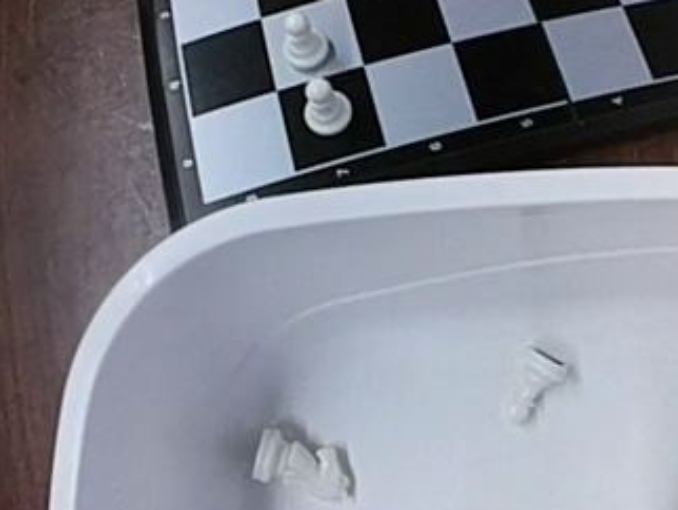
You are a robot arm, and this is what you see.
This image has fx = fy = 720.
which of the spot at (83,279) and the white tray near (106,412) does the camera see from farther away
1: the spot at (83,279)
2: the white tray near (106,412)
1
Depth reading at the spot at (17,334)?
1: 16.1 cm
2: 25.9 cm
3: 41.7 cm
4: 67.1 cm
2
How much distance separates the camera from the spot at (194,135)?
1: 43.3 cm
2: 24.6 cm
2
